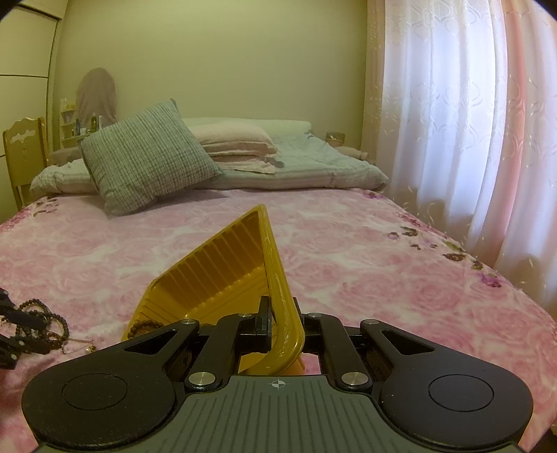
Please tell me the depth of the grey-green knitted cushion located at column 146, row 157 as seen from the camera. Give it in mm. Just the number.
687
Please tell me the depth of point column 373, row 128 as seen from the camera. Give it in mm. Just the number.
1859
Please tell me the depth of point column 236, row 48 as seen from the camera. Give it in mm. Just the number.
1642
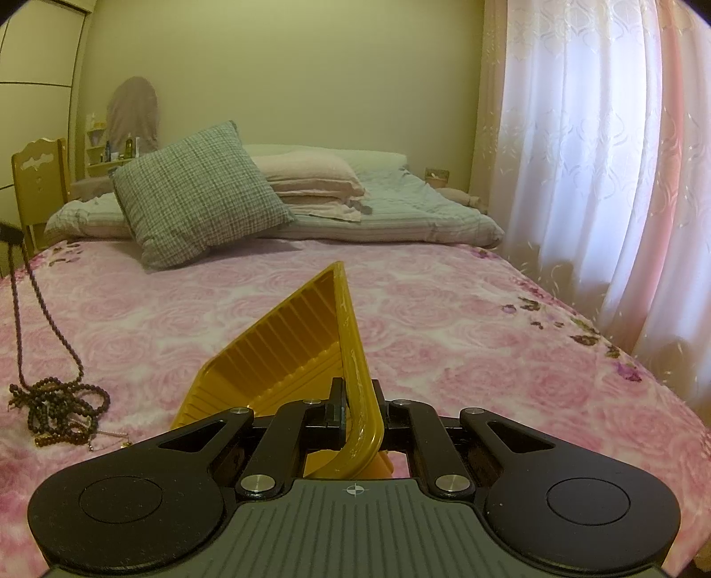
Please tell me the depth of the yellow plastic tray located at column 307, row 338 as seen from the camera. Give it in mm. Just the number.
340
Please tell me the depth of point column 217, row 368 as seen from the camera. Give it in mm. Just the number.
347
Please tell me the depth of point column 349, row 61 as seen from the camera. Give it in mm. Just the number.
1673
